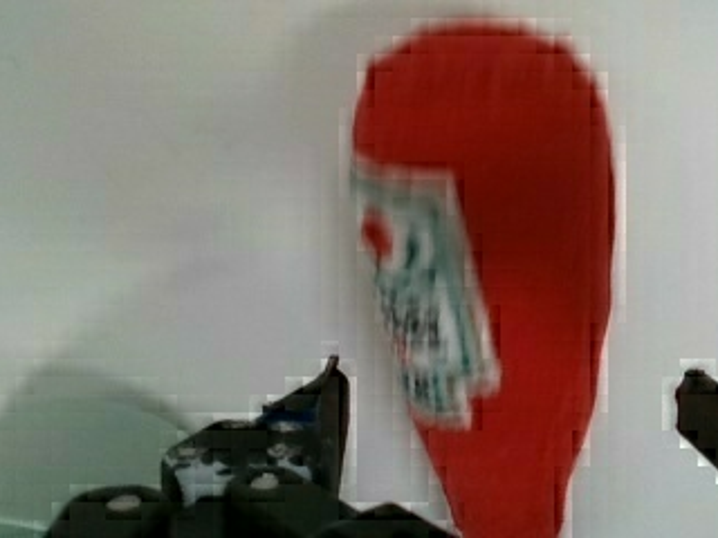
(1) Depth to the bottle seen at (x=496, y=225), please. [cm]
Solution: About 20.0 cm.
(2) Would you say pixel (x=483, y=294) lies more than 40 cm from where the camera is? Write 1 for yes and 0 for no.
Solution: 0
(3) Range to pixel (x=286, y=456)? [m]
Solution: About 0.112 m.
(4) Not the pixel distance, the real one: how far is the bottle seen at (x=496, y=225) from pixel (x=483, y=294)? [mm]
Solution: About 21 mm.
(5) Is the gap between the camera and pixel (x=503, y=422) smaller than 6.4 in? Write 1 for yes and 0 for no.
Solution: 0
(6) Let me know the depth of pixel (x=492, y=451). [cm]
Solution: About 21.0 cm.
